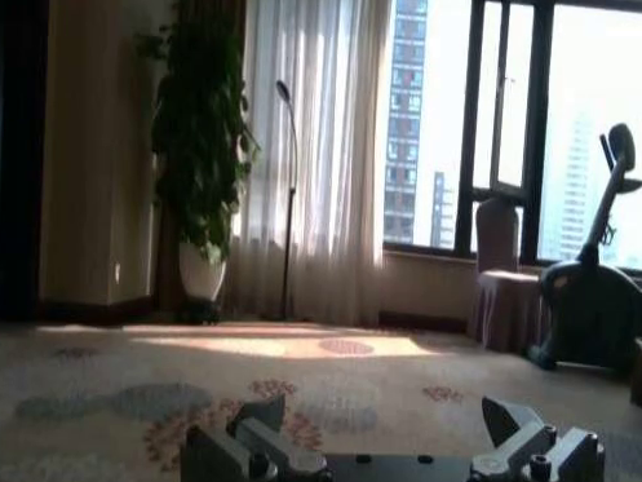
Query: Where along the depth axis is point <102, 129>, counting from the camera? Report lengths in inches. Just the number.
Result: 105.5
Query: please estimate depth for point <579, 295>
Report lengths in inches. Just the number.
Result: 101.4
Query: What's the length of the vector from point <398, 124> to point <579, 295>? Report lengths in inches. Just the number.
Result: 70.3
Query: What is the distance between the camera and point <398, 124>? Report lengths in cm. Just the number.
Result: 363.3
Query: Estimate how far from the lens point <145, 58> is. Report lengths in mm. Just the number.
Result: 2981
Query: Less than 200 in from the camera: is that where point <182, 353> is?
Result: Yes
